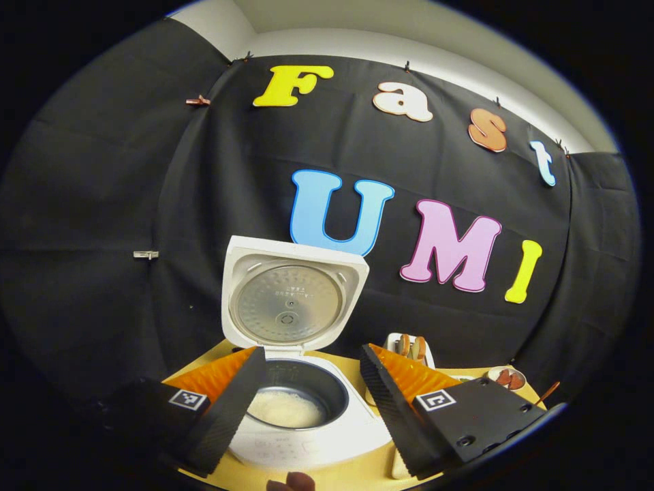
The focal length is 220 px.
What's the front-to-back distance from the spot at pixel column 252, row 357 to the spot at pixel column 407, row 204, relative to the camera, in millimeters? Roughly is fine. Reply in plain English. by 539 mm
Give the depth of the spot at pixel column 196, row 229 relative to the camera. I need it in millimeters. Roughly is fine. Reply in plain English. The spot at pixel column 196, row 229 sits about 676 mm away.
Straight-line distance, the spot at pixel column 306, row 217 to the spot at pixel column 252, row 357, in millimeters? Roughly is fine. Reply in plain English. They're about 581 mm apart.
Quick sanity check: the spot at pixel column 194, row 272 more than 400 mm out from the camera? Yes
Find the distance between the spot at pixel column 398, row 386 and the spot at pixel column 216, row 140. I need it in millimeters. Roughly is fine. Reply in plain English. 886 mm
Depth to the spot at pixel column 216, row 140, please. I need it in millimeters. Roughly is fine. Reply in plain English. Close to 648 mm.
